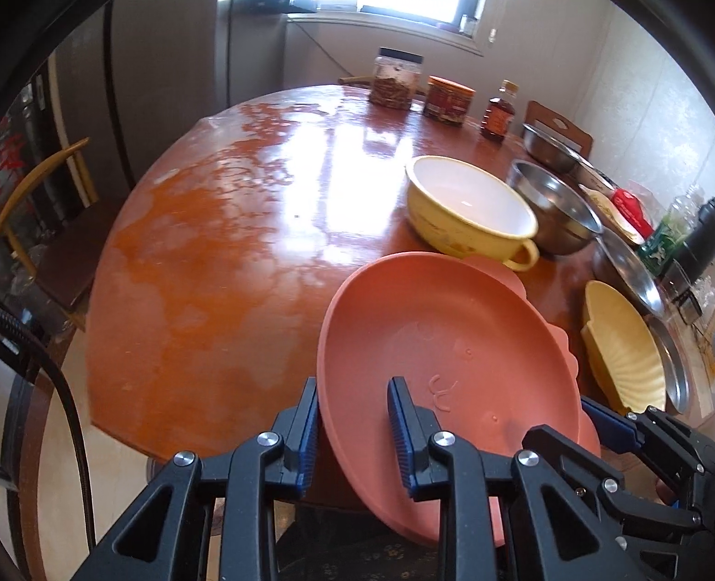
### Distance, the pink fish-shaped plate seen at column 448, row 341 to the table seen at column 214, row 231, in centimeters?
Somewhere around 18.3 cm.

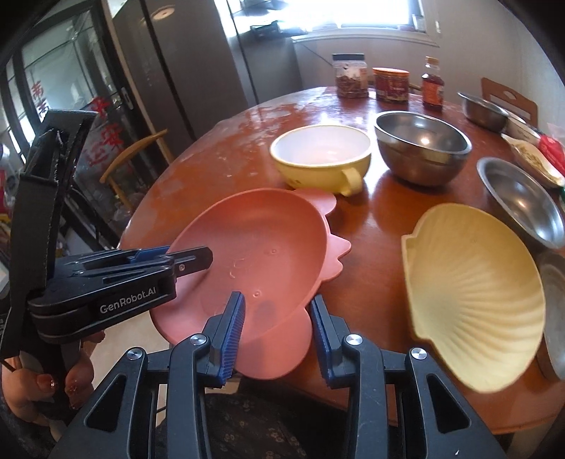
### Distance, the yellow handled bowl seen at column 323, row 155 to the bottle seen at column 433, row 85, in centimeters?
Somewhere around 42.5 cm.

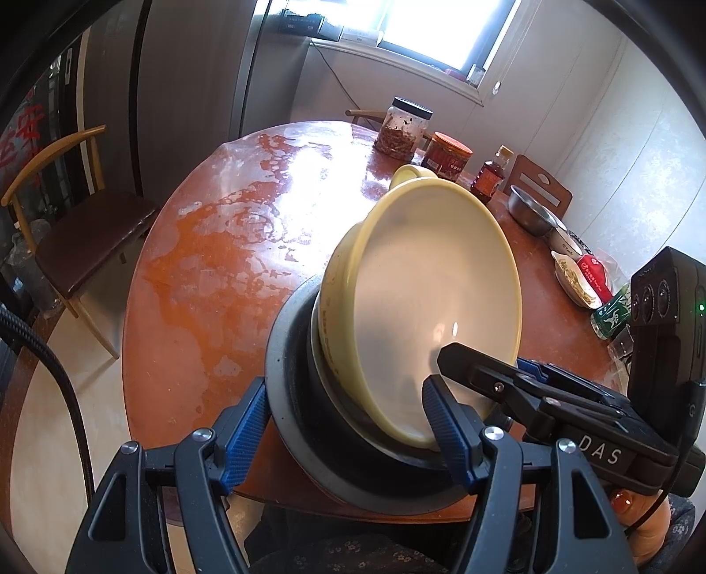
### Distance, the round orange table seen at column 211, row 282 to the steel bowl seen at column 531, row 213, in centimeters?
Somewhere around 68.9 cm.

